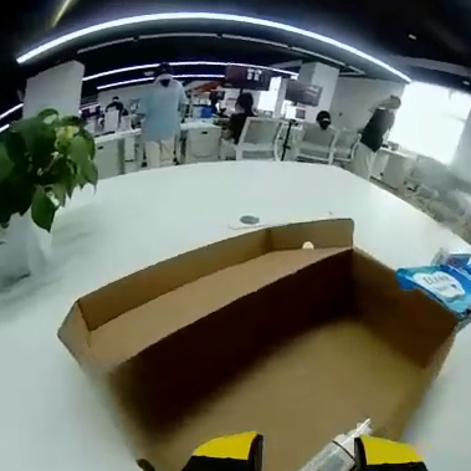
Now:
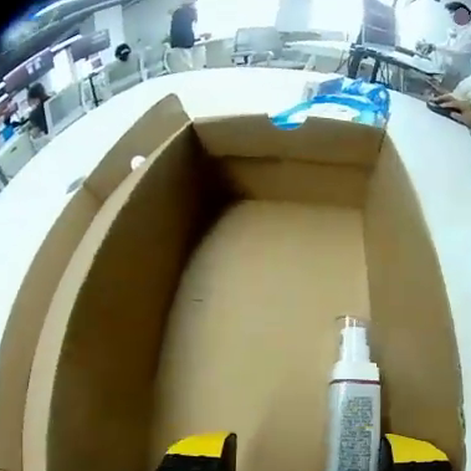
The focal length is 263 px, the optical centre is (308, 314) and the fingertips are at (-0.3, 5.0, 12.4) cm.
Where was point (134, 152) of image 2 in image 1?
[309, 238]
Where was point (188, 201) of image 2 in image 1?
[324, 296]
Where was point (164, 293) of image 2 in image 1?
[266, 341]
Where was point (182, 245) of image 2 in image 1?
[302, 320]
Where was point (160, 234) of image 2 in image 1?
[299, 305]
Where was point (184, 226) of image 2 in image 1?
[311, 309]
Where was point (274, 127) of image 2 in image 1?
[397, 281]
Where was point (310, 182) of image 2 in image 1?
[401, 330]
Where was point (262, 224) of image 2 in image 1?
[359, 340]
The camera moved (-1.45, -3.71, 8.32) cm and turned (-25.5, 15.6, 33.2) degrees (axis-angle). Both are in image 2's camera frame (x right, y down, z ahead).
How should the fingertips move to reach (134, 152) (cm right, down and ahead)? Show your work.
Match in image 1: (309, 238)
Lens distortion: too large to triangulate
Estimated depth ≈ 17.0 cm
Right of the camera ≈ -16.3 cm
Down from the camera ≈ -15.3 cm
Offset = (right, down, depth) - fingertips = (-16.3, -15.3, 17.0) - (-0.3, 5.0, 12.4) = (-16.0, -20.3, 4.6) cm
Would the fingertips close on that exact spot? no
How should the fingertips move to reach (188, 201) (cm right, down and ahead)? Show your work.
Match in image 1: (324, 296)
Lens distortion: too large to triangulate
Estimated depth ≈ 17.9 cm
Right of the camera ≈ -9.6 cm
Down from the camera ≈ -9.0 cm
Offset = (right, down, depth) - fingertips = (-9.6, -9.0, 17.9) - (-0.3, 5.0, 12.4) = (-9.3, -14.0, 5.5) cm
Would the fingertips close on that exact spot? no
